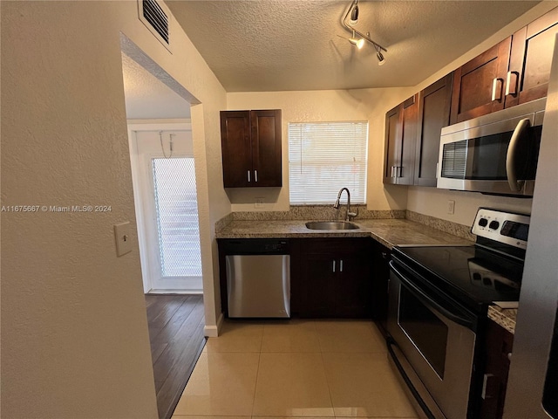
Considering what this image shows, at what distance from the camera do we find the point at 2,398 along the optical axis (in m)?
0.50

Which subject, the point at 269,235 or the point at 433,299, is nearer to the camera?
the point at 433,299

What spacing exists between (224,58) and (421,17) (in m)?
1.41

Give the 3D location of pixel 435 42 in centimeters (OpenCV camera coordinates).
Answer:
(117, -125, 167)

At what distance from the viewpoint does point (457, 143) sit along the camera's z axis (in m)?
1.42

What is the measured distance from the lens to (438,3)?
4.26 ft

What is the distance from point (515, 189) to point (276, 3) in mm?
1565

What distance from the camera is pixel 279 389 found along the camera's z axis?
5.18 feet

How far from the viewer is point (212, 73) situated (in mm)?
2072

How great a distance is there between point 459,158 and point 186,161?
282 cm

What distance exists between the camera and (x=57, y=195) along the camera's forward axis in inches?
25.4

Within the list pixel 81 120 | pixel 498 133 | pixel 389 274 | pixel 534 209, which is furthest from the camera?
pixel 389 274

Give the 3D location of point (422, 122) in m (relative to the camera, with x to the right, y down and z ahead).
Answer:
(1.18, -0.71, 1.85)

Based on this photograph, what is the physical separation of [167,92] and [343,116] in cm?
187

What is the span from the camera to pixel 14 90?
539mm

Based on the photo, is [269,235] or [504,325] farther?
[269,235]

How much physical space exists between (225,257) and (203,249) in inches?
9.8

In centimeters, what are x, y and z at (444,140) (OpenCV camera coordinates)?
(113, -47, 154)

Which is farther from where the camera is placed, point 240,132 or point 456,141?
point 240,132

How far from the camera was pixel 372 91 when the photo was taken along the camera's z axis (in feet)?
8.44

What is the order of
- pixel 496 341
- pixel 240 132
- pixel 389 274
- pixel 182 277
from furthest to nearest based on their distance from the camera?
pixel 182 277 → pixel 240 132 → pixel 389 274 → pixel 496 341

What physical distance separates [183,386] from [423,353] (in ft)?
5.36

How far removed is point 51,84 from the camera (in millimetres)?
621
